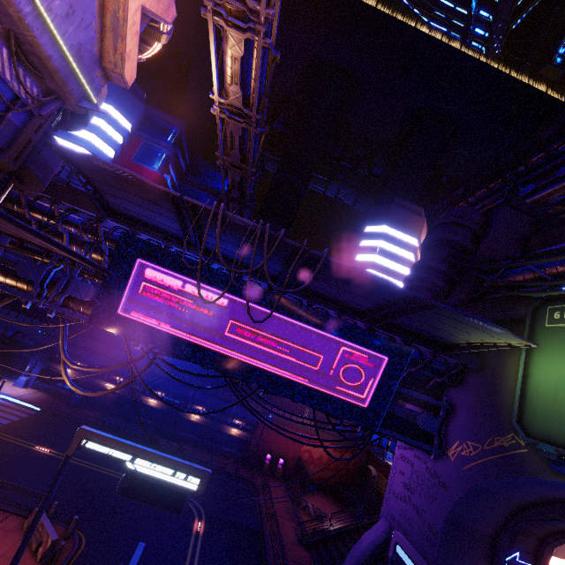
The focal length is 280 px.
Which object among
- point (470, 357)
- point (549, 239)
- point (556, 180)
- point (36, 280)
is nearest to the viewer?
point (36, 280)

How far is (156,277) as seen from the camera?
40.5 ft

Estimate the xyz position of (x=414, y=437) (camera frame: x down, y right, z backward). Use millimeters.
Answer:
(7944, 6767, -14484)

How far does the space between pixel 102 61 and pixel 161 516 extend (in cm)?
2493

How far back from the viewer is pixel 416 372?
50.2ft

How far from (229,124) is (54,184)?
9.54 meters

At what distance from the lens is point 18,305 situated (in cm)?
3300

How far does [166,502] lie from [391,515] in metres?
12.4

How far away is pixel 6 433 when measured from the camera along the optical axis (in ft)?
71.2

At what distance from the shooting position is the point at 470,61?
58031mm

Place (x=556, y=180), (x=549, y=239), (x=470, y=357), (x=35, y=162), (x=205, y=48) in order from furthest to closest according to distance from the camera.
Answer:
1. (x=205, y=48)
2. (x=556, y=180)
3. (x=549, y=239)
4. (x=470, y=357)
5. (x=35, y=162)

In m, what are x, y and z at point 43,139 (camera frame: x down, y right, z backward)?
(-4.20, -7.04, -8.33)

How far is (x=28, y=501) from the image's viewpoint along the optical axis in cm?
1623

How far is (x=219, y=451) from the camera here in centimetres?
3241

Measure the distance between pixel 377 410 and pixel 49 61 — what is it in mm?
16498

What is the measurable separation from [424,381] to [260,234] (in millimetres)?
12563

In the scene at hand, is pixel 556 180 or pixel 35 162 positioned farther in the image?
pixel 556 180

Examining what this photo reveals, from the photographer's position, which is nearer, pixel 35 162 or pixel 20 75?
pixel 20 75

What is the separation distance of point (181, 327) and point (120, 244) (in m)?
4.45

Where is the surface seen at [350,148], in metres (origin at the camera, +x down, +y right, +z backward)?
(-33.23, 17.00, -70.19)

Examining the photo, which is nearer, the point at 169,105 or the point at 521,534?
the point at 521,534

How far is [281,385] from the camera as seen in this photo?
13.0m

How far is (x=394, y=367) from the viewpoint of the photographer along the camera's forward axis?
1320cm
